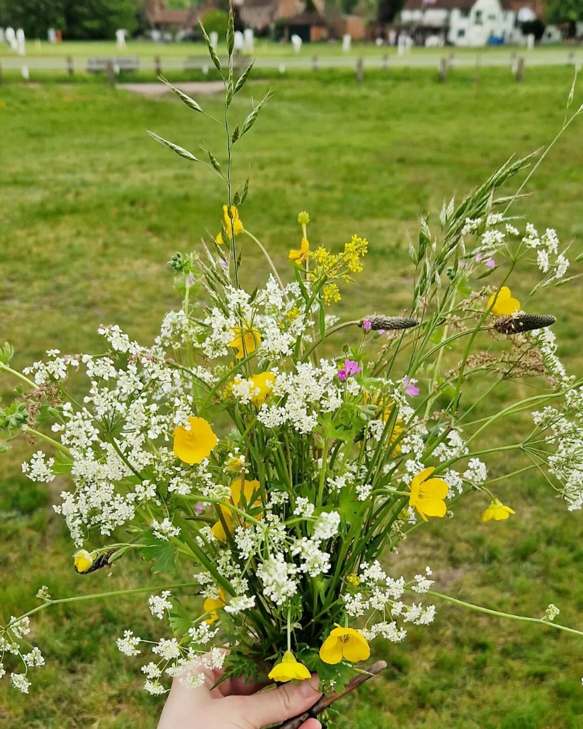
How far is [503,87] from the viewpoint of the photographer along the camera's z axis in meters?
18.1

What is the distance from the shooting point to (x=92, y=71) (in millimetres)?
21902

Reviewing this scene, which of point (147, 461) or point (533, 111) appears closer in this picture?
point (147, 461)

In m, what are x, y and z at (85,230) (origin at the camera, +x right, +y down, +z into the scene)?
(-2.29, -1.49, 7.63)

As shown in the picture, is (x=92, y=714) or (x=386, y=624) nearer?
(x=386, y=624)

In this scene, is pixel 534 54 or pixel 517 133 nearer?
pixel 517 133

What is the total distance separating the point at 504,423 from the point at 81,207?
605 centimetres

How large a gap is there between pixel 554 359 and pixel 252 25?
73.9 metres

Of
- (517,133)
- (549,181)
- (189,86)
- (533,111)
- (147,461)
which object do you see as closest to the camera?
(147,461)

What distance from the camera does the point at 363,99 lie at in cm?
1675

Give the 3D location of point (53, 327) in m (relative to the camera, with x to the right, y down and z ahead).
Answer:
(-1.87, -0.29, 5.39)

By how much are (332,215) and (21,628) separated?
7.16 m

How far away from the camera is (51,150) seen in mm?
11462

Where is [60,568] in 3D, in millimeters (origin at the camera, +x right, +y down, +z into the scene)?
(-1095, 968, 3261)

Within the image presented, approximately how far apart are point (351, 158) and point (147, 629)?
9.03 m

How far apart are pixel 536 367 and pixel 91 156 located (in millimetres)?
11063

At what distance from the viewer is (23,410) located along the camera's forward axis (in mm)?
996

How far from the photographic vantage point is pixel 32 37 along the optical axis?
188ft

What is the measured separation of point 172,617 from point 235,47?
0.89 metres

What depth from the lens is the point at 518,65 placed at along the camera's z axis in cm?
1915

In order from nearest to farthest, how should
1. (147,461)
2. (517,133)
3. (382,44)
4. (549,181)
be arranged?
(147,461) < (549,181) < (517,133) < (382,44)

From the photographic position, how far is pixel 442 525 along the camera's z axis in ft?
11.6

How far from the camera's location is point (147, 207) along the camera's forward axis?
8.35m
